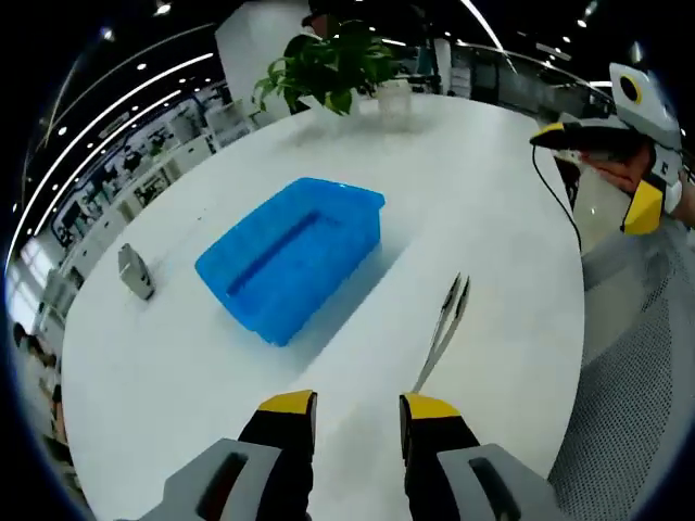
Input: The point at 197,426 from the point at 308,252, distance, in centimeters?
Output: 21.4
Input: When you look at this picture and think about how far things are from the camera, which would you say is nearer, the point at 268,218 or the point at 300,375?
Output: point at 300,375
Input: Find the real distance, not the image one, between the point at 292,313 and the point at 241,423. Answer in centimeters.
Output: 10.5
Input: Does the point at 336,143 fall at a range of less than 30 cm from the camera? True or false?
Output: false
Input: distance from the point at 268,218 to the point at 300,375, in centimeters?
Output: 17.1
Input: Is the camera closer to the point at 197,426 than to the point at 308,252? True or false?
Output: true
Input: At what distance from the camera does the point at 241,423 appear, in centimeters?
Output: 14.1
Input: What is the depth value of the point at 292,313, in centimeters?
Output: 17.0
